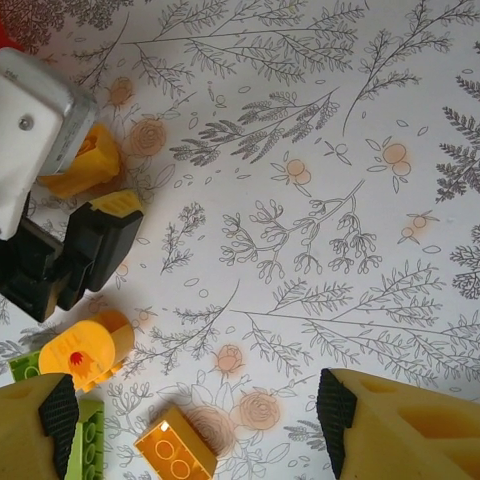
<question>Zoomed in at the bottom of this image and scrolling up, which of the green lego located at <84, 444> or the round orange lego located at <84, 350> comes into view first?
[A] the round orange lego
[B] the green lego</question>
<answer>[B]</answer>
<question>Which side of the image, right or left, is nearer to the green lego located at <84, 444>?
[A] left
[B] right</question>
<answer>[A]</answer>
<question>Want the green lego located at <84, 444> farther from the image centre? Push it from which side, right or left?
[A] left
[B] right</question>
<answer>[B]</answer>
